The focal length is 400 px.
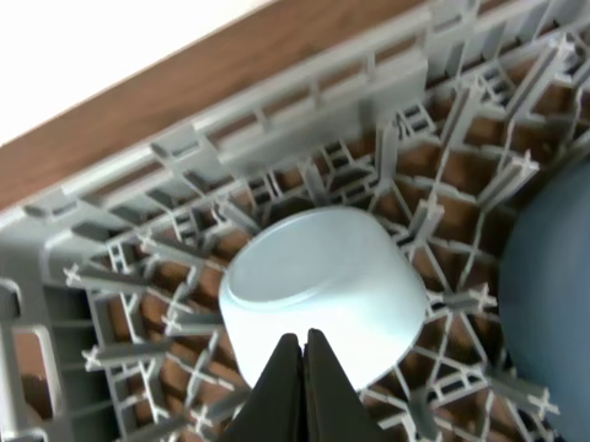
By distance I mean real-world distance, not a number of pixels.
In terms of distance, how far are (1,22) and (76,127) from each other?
0.369 ft

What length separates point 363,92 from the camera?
10.78 inches

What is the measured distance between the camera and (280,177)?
1.060 feet

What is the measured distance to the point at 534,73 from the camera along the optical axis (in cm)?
24.6

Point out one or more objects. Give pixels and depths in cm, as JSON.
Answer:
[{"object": "small light-blue bowl", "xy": [322, 289], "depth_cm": 19.2}, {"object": "grey dishwasher rack", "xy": [310, 111], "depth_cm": 27.1}]

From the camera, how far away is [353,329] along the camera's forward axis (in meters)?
0.19

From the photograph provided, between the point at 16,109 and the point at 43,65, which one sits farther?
the point at 16,109

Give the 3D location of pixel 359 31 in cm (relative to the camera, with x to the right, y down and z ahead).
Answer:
(5.8, -17.1, 35.8)

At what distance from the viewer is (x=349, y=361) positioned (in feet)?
0.61

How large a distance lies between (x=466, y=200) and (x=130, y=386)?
11.37 inches

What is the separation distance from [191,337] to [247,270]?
12.7cm

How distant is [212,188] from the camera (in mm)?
322

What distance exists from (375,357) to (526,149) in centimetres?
20.0

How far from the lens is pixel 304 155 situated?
319 millimetres

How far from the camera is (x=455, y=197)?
11.37 inches

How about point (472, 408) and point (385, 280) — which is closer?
point (385, 280)

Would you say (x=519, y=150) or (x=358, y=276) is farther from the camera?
(x=519, y=150)

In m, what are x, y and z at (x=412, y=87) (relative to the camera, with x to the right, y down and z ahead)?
(0.085, -0.097, 0.288)
